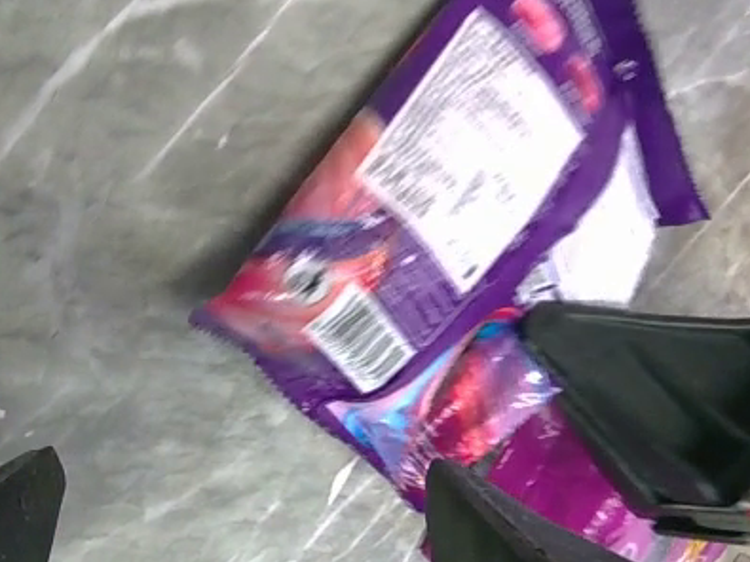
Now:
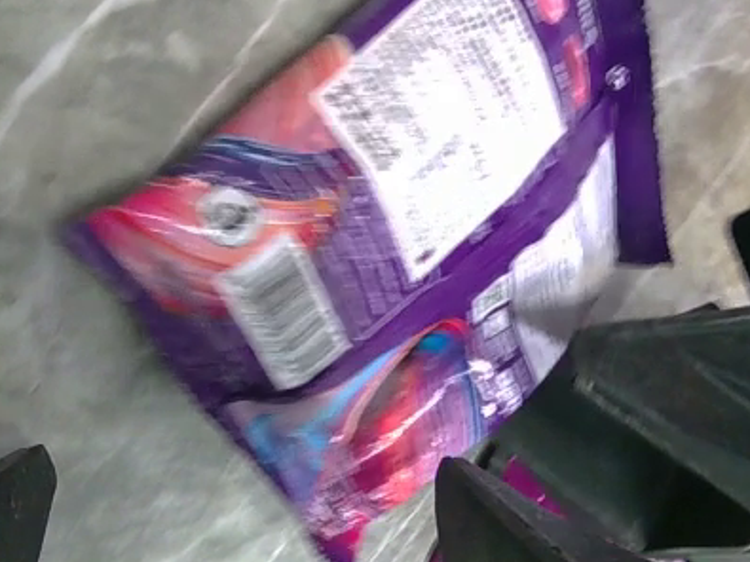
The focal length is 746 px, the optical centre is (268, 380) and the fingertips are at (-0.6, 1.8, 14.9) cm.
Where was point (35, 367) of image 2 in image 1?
[54, 316]
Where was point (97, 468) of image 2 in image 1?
[105, 410]
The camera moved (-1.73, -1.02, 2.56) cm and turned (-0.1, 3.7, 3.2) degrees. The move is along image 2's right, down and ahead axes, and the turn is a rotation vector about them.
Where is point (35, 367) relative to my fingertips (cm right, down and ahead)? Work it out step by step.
Match in image 1: (54, 316)
Lens distortion: small
With the camera's turn undone = (54, 316) rotated by (0.1, -3.7, -3.2) degrees = (-3, 327)
Shift in y = 327 - 367 = -40 px
Pixels from centre = 327 - 380 = -53 px
Depth = (focal length * move down - pixels from centre * move ahead) / shift = (746 * (-1.02) - (-53) * 2.56) / (-40) = (-760.92 - (-135.68)) / (-40) = -625.24 / (-40) = 15.6 cm
Right of the camera = (x - centre x) * depth / focal length = (35 - 268) * 15.6 / 746 = -4.9 cm
Down from the camera = (y - centre y) * depth / focal length = (367 - 380) * 15.6 / 746 = -0.3 cm
From the fingertips = (right, down, depth) - fingertips = (-4.9, -0.3, 15.6) - (-0.6, 1.8, 14.9) = (-4.3, -2.1, 0.7) cm
Would closing now pinch that exact spot? no
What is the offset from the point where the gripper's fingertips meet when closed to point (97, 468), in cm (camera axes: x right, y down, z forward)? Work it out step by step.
Match in image 1: (105, 410)
Lens distortion: small
With the camera's turn undone = (105, 410) rotated by (0.1, -3.7, -3.2) degrees = (56, 420)
Shift in y = 420 - 468 = -48 px
Pixels from centre = 420 - 380 = 40 px
Depth = (focal length * move down - pixels from centre * move ahead) / shift = (746 * (-1.02) - 40 * 2.56) / (-48) = (-760.92 - 102.4) / (-48) = -863.32 / (-48) = 18.0 cm
Right of the camera = (x - centre x) * depth / focal length = (97 - 268) * 18.0 / 746 = -4.1 cm
Down from the camera = (y - centre y) * depth / focal length = (468 - 380) * 18.0 / 746 = 2.1 cm
From the fingertips = (right, down, depth) - fingertips = (-4.1, 2.1, 18.0) - (-0.6, 1.8, 14.9) = (-3.5, 0.3, 3.1) cm
Would closing now pinch that exact spot? no
